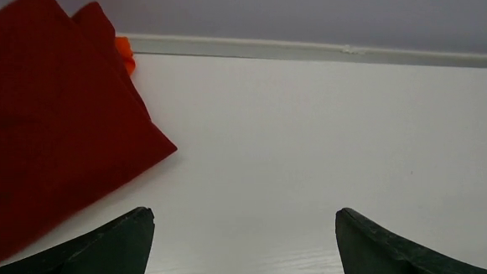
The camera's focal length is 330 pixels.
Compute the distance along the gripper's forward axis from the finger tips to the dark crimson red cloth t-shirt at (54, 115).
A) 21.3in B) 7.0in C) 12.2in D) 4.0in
B)
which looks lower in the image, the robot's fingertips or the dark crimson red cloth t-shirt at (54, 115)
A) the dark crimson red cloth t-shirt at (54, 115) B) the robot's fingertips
B)
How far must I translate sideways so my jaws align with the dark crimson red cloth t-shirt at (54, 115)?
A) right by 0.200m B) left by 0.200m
B)
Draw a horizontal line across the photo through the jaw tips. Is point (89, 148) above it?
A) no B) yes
B)
